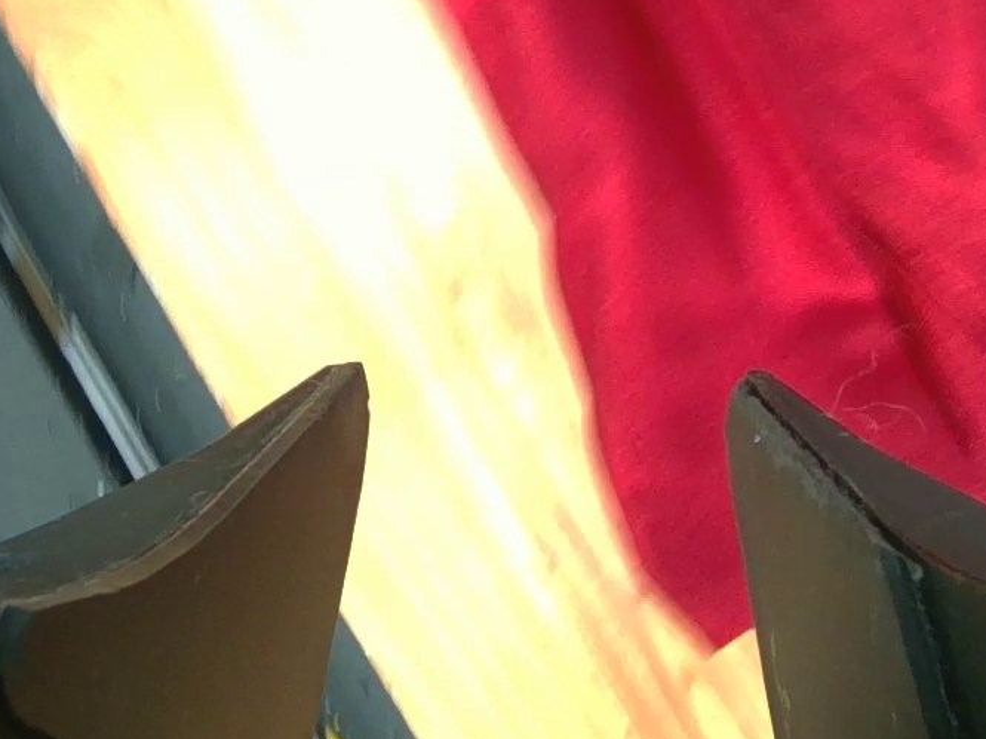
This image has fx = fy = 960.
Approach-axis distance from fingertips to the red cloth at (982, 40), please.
103 millimetres.
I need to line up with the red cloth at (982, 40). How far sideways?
Right 102 millimetres.
